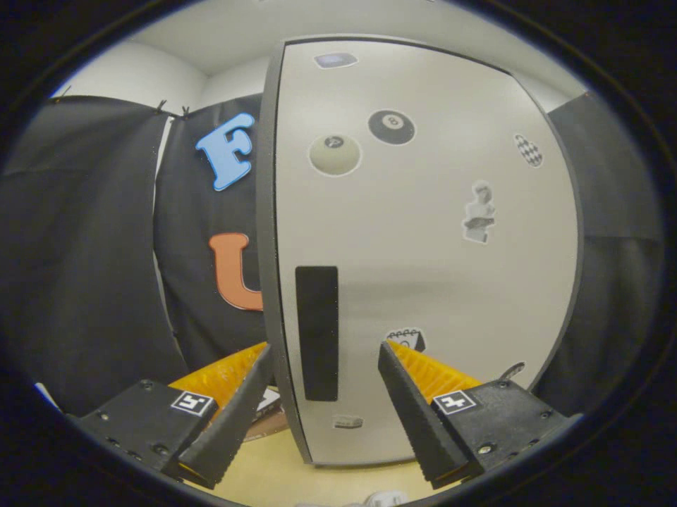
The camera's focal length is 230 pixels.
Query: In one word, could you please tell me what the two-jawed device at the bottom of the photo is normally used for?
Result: Gripping
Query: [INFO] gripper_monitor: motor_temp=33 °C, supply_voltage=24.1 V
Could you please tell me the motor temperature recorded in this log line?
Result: The recorded motor temperature is 33 °C.
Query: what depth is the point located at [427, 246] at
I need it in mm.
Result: approximately 195 mm
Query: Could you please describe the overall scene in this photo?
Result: A fisheye view shows a pale, dark-edged panel decorated with several stickers, with a black rectangle on its left side. Dark fabric hangs on both sides, and large colourful letters are attached to it on the left. Two gripper jaws with orange parts reach in from the bottom.
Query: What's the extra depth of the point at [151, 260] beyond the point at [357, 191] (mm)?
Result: approximately 549 mm
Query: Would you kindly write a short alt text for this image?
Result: A robotic gripper faces a pale panel covered in stickers, with dark curtains on either side.
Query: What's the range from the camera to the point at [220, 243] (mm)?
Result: approximately 774 mm
